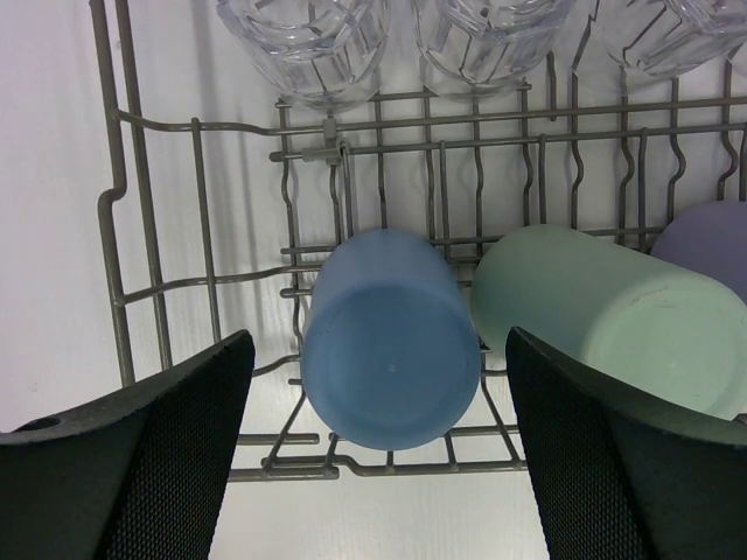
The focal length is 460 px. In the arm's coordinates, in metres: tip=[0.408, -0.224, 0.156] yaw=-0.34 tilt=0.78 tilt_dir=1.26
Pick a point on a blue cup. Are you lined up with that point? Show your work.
Blue cup: pixel (390, 358)
Going straight down, the gripper lands at: (374, 338)
Offset right in the picture ≈ 0.005 m
Offset up in the picture ≈ -0.007 m
Picture right, in the arm's axes = (cos(yaw), sin(yaw)) = (cos(-0.34), sin(-0.34)) = (0.943, -0.333)
Picture up, in the arm's axes = (-sin(yaw), cos(yaw)) = (0.333, 0.943)
Move = offset right · picture right + offset up · picture up = 0.005 · (0.943, -0.333) + (-0.007) · (0.333, 0.943) = (0.002, -0.008) m
Target = tip + move = (0.408, -0.224) + (0.002, -0.008) = (0.410, -0.232) m
Length of the move = √(0.002² + (-0.008)²) = 0.008 m
Lined up (within 0.02 m)? 0.008 < 0.02, so yes
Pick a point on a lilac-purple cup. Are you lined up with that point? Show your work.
Lilac-purple cup: pixel (704, 242)
Going straight down, the gripper lands at: (374, 338)
Offset right in the picture ≈ 0.165 m
Offset up in the picture ≈ 0.029 m
Picture right, in the arm's axes = (cos(yaw), sin(yaw)) = (cos(-0.34), sin(-0.34)) = (0.943, -0.333)
Picture up, in the arm's axes = (-sin(yaw), cos(yaw)) = (0.333, 0.943)
Move = offset right · picture right + offset up · picture up = 0.165 · (0.943, -0.333) + 0.029 · (0.333, 0.943) = (0.165, -0.028) m
Target = tip + move = (0.408, -0.224) + (0.165, -0.028) = (0.573, -0.252) m
Length of the move = √(0.165² + (-0.028)²) = 0.167 m
Lined up (within 0.02 m)? 0.167 ≥ 0.02, so no
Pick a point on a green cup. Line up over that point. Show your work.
Green cup: pixel (651, 323)
Going straight down, the gripper lands at: (374, 338)
Offset right in the picture ≈ 0.088 m
Offset up in the picture ≈ 0.005 m
Picture right, in the arm's axes = (cos(yaw), sin(yaw)) = (cos(-0.34), sin(-0.34)) = (0.943, -0.333)
Picture up, in the arm's axes = (-sin(yaw), cos(yaw)) = (0.333, 0.943)
Move = offset right · picture right + offset up · picture up = 0.088 · (0.943, -0.333) + 0.005 · (0.333, 0.943) = (0.085, -0.025) m
Target = tip + move = (0.408, -0.224) + (0.085, -0.025) = (0.493, -0.249) m
Length of the move = √(0.085² + (-0.025)²) = 0.089 m
Lined up before the move (within 0.02 m)? 0.089 ≥ 0.02, so no
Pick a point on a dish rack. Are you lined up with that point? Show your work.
Dish rack: pixel (333, 151)
Going straight down, the gripper lands at: (374, 338)
Offset right in the picture ≈ -0.031 m
Offset up in the picture ≈ 0.084 m
Picture right, in the arm's axes = (cos(yaw), sin(yaw)) = (cos(-0.34), sin(-0.34)) = (0.943, -0.333)
Picture up, in the arm's axes = (-sin(yaw), cos(yaw)) = (0.333, 0.943)
Move = offset right · picture right + offset up · picture up = -0.031 · (0.943, -0.333) + 0.084 · (0.333, 0.943) = (-0.001, 0.090) m
Target = tip + move = (0.408, -0.224) + (-0.001, 0.090) = (0.407, -0.134) m
Length of the move = √((-0.001)² + 0.090²) = 0.090 m
Lined up (within 0.02 m)? 0.090 ≥ 0.02, so no
